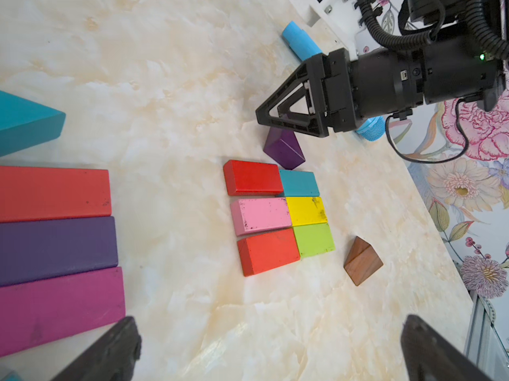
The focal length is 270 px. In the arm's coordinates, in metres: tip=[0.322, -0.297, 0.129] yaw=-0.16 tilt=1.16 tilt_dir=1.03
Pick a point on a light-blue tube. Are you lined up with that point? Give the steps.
Light-blue tube: at (301, 41)
Going straight down, the gripper lands at: (152, 343)
Error right in the picture ≈ 0.134 m
Error up in the picture ≈ 0.389 m
Picture right, in the arm's axes = (cos(yaw), sin(yaw)) = (cos(-0.16), sin(-0.16)) = (0.987, -0.159)
Picture up, in the arm's axes = (-sin(yaw), cos(yaw)) = (0.159, 0.987)
Move = error right × picture right + error up × picture up = 0.134 × (0.987, -0.159) + 0.389 × (0.159, 0.987) = (0.194, 0.363) m
New position = tip + move = (0.322, -0.297) + (0.194, 0.363) = (0.516, 0.066) m
Distance to move = √(0.194² + 0.363²) = 0.412 m
Lined up (within 0.02 m)? 0.412 ≥ 0.02, so no
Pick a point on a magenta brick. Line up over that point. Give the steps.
Magenta brick: at (49, 310)
Going straight down, the gripper lands at: (152, 343)
Error right in the picture ≈ -0.060 m
Error up in the picture ≈ 0.012 m
Picture right, in the arm's axes = (cos(yaw), sin(yaw)) = (cos(-0.16), sin(-0.16)) = (0.987, -0.159)
Picture up, in the arm's axes = (-sin(yaw), cos(yaw)) = (0.159, 0.987)
Move = error right × picture right + error up × picture up = -0.060 × (0.987, -0.159) + 0.012 × (0.159, 0.987) = (-0.057, 0.021) m
New position = tip + move = (0.322, -0.297) + (-0.057, 0.021) = (0.265, -0.276) m
Distance to move = √((-0.057)² + 0.021²) = 0.061 m
Lined up already (within 0.02 m)? 0.061 ≥ 0.02, so no
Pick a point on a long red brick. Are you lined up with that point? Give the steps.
Long red brick: at (41, 194)
Going straight down, the gripper lands at: (152, 343)
Error right in the picture ≈ -0.082 m
Error up in the picture ≈ 0.067 m
Picture right, in the arm's axes = (cos(yaw), sin(yaw)) = (cos(-0.16), sin(-0.16)) = (0.987, -0.159)
Picture up, in the arm's axes = (-sin(yaw), cos(yaw)) = (0.159, 0.987)
Move = error right × picture right + error up × picture up = -0.082 × (0.987, -0.159) + 0.067 × (0.159, 0.987) = (-0.070, 0.079) m
New position = tip + move = (0.322, -0.297) + (-0.070, 0.079) = (0.252, -0.218) m
Distance to move = √((-0.070)² + 0.079²) = 0.106 m
Lined up (within 0.02 m)? 0.106 ≥ 0.02, so no
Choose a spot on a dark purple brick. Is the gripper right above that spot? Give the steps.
Dark purple brick: at (43, 250)
Going straight down, the gripper lands at: (152, 343)
Error right in the picture ≈ -0.071 m
Error up in the picture ≈ 0.039 m
Picture right, in the arm's axes = (cos(yaw), sin(yaw)) = (cos(-0.16), sin(-0.16)) = (0.987, -0.159)
Picture up, in the arm's axes = (-sin(yaw), cos(yaw)) = (0.159, 0.987)
Move = error right × picture right + error up × picture up = -0.071 × (0.987, -0.159) + 0.039 × (0.159, 0.987) = (-0.064, 0.050) m
New position = tip + move = (0.322, -0.297) + (-0.064, 0.050) = (0.258, -0.247) m
Distance to move = √((-0.064)² + 0.050²) = 0.081 m
Lined up (within 0.02 m)? 0.081 ≥ 0.02, so no
